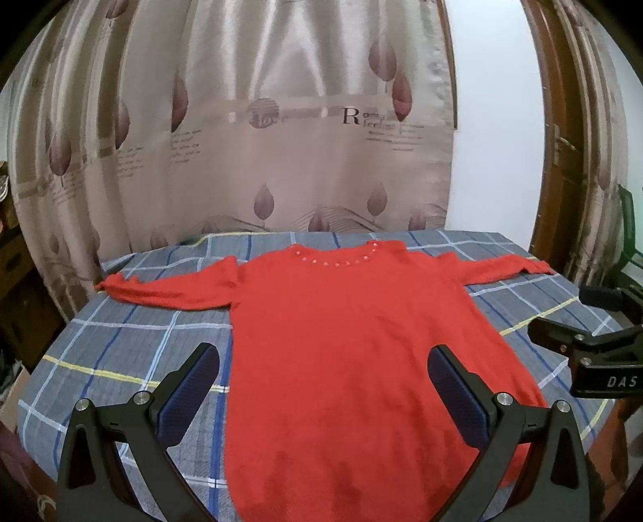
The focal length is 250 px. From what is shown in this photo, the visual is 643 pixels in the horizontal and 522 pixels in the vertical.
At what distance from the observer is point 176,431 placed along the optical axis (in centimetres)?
5.9

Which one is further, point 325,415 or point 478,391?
point 325,415

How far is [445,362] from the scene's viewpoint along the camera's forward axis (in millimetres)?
88

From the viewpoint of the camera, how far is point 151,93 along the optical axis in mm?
354

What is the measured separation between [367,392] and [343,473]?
9.0 cm

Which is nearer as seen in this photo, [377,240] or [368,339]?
[368,339]

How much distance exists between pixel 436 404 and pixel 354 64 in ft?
2.07

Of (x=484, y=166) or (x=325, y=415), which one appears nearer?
(x=325, y=415)

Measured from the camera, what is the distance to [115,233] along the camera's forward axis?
1.659 ft

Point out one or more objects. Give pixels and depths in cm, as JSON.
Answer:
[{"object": "grey-blue plaid cloth", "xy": [133, 353], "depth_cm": 25.1}, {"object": "red long-sleeved knitted sweater", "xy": [354, 353], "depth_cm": 27.3}]

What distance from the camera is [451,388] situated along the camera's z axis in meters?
0.08

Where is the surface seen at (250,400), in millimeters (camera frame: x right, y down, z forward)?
(-71, 128, 213)

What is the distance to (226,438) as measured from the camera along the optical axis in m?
0.17

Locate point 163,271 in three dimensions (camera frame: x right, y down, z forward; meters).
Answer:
(-0.351, 0.002, 0.466)

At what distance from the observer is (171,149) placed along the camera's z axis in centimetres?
44.5

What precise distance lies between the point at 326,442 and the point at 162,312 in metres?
0.32

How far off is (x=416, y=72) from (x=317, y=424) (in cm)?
72.9

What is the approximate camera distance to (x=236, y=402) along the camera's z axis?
20.8 centimetres
